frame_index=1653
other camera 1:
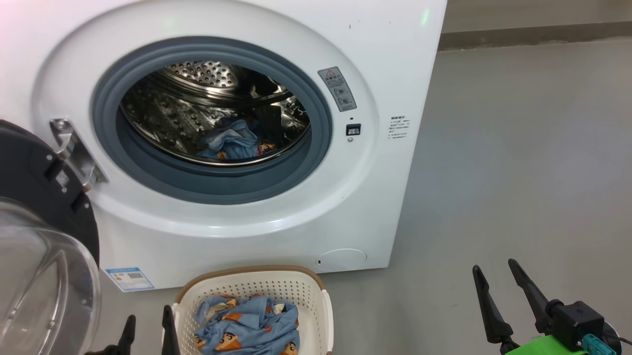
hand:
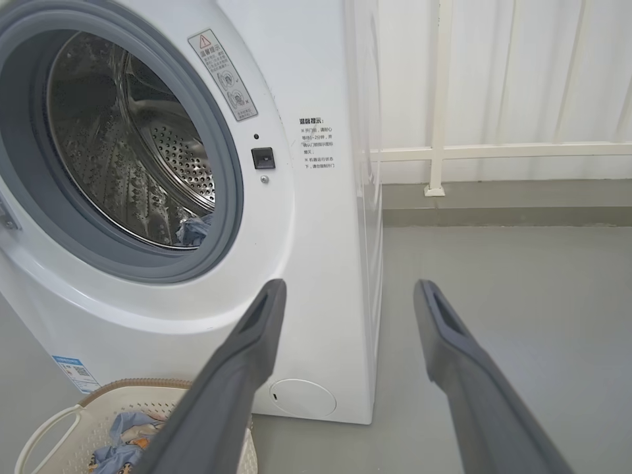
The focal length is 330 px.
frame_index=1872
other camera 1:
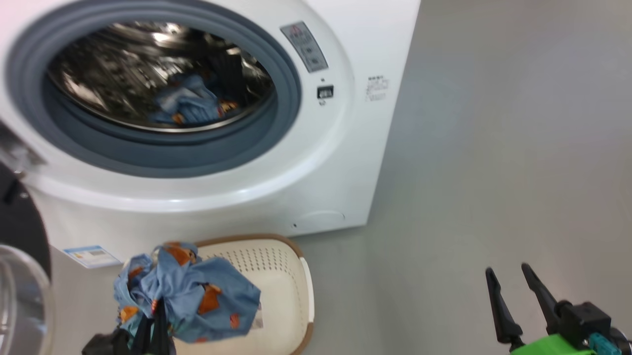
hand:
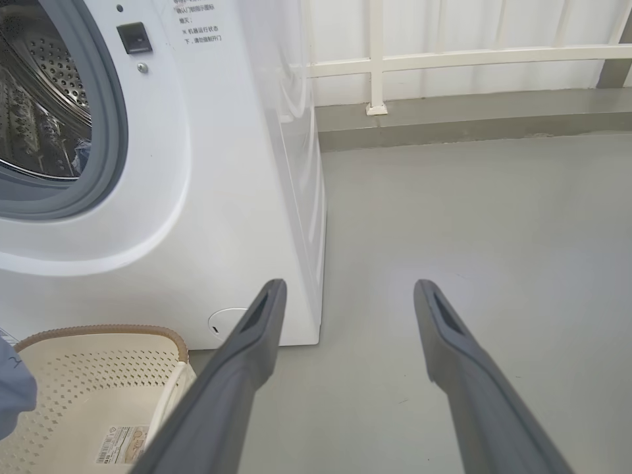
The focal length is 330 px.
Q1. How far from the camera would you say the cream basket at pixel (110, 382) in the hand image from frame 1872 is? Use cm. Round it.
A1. The depth is 54 cm.

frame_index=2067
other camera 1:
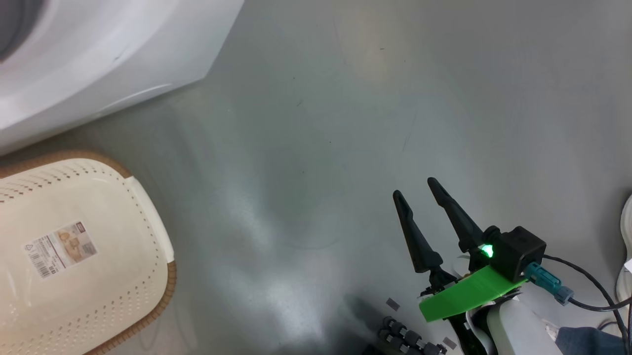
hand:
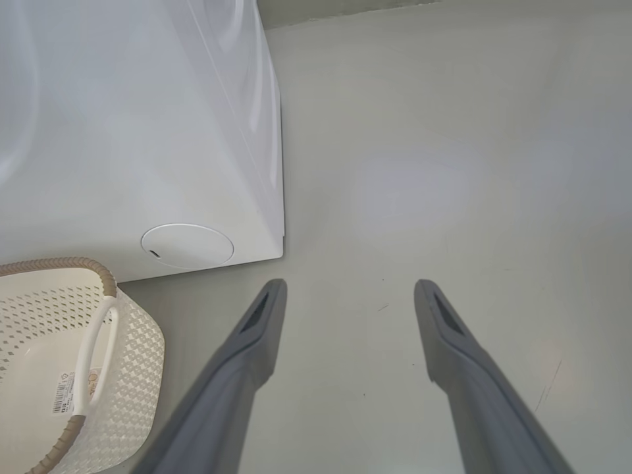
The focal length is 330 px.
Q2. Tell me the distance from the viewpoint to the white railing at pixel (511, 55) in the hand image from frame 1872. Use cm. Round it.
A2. Maybe 92 cm.

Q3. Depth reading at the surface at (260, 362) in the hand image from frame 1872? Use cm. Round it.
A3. Approximately 8 cm.

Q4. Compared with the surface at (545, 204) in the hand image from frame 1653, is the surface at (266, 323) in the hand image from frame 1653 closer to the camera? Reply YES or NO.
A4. YES

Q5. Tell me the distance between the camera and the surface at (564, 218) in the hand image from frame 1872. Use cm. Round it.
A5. Looks like 69 cm.

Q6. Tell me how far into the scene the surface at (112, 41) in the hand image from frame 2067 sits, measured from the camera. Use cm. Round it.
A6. That's 22 cm.

